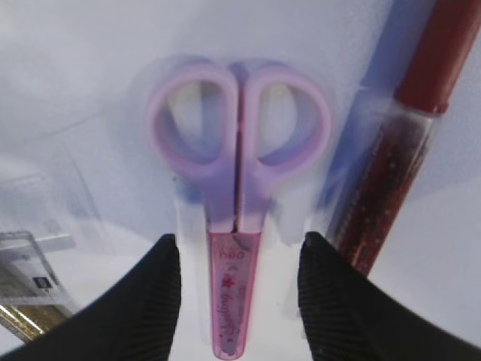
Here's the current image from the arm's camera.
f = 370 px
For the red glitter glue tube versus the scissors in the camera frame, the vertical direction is up.
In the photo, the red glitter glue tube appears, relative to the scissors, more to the right.
